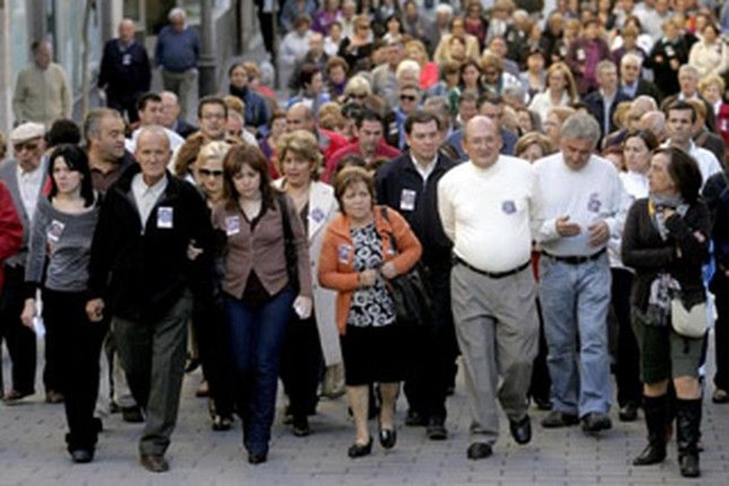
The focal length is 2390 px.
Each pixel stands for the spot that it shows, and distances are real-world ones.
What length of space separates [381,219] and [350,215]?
18cm

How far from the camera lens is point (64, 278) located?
1294 cm

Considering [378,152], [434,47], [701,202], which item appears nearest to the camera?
[701,202]

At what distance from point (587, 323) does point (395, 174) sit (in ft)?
4.66

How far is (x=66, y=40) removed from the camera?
27047mm

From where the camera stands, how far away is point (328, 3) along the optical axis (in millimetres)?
33844

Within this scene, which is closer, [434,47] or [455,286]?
[455,286]

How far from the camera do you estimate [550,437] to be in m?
13.5

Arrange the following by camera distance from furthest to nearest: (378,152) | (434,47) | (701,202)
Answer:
(434,47) > (378,152) > (701,202)

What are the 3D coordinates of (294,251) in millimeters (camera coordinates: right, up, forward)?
(-381, -46, 13000)

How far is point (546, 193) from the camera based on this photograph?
13391 mm

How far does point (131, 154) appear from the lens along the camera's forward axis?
46.6 ft

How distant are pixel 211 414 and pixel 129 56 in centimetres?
1332

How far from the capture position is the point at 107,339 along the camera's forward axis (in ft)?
47.3

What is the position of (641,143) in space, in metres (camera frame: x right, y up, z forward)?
(1.67, 0.60, 14.38)

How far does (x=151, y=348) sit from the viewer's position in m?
12.8

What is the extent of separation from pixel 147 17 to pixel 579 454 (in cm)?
2157

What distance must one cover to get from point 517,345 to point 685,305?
105 centimetres

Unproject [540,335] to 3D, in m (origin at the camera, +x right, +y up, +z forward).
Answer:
(1.06, -0.56, 14.40)

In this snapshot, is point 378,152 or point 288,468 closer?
point 288,468

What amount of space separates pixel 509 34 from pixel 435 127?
1746cm

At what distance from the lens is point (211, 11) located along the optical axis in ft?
106
